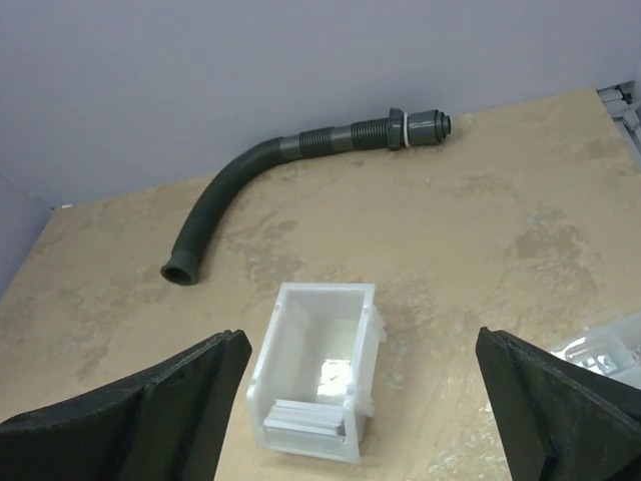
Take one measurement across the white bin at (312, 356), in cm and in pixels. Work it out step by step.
Real span ≈ 18.3 cm
Opposite edges: (302, 453), (329, 284)
Span in the image = √((329 - 302)² + (453 - 284)²) = 171 px
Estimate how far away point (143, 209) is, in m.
0.851
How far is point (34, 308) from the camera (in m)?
0.764
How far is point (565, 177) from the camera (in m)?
0.613
